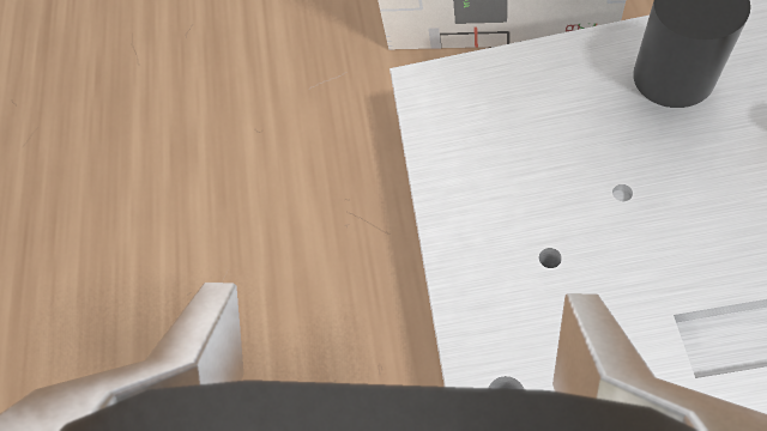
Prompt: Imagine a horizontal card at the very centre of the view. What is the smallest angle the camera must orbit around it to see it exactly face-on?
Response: 27 degrees

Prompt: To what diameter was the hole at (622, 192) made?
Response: 7 mm

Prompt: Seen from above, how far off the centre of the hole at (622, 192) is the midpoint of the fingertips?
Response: 109 mm

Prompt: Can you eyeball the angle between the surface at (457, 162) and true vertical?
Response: 90 degrees

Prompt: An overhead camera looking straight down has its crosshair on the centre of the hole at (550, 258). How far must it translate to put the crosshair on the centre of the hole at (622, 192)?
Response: 38 mm

